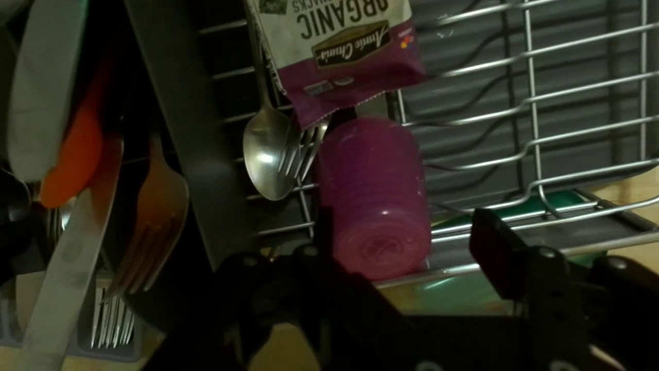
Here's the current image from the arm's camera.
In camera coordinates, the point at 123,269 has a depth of 17 centimeters.
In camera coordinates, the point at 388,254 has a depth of 21 centimeters.
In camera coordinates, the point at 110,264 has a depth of 19 centimeters.
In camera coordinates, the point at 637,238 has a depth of 22 centimeters.
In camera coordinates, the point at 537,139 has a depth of 28 centimeters.
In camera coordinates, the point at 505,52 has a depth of 28 centimeters.
